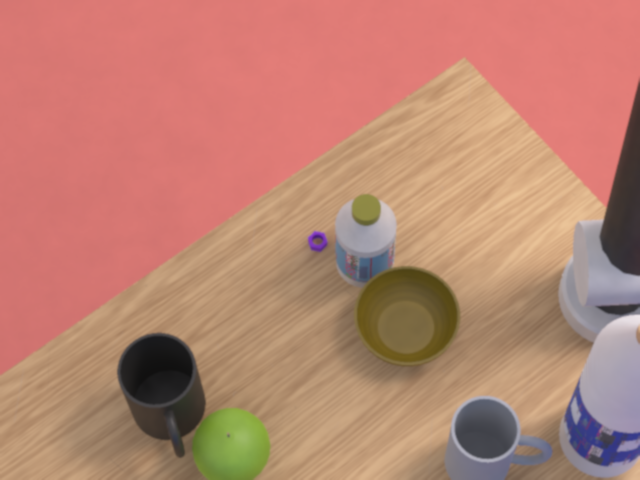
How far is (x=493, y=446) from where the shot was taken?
1.575 m

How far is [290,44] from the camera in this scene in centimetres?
266.1

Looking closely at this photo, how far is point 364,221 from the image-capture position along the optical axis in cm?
154.0

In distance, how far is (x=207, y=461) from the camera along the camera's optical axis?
4.971ft

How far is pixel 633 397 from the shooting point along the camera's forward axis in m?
1.347

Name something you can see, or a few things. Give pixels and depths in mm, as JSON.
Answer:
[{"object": "bowl", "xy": [407, 316], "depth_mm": 1636}, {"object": "mug", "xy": [488, 439], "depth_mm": 1578}]

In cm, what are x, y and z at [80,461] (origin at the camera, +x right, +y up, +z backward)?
(-24.9, -23.1, -158.0)

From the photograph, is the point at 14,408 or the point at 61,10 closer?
the point at 14,408

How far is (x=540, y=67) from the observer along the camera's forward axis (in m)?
2.633

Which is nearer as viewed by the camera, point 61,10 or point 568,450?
point 568,450

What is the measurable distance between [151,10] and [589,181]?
32.51 inches

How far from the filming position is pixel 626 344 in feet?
4.361

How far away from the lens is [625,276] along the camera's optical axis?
1.513 metres

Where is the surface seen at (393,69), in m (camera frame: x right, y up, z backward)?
(0.128, 0.296, -2.637)

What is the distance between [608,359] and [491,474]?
0.215 metres

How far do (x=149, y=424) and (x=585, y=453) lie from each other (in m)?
0.440

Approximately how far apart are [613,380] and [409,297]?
342mm

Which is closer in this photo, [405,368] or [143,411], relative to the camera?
[143,411]
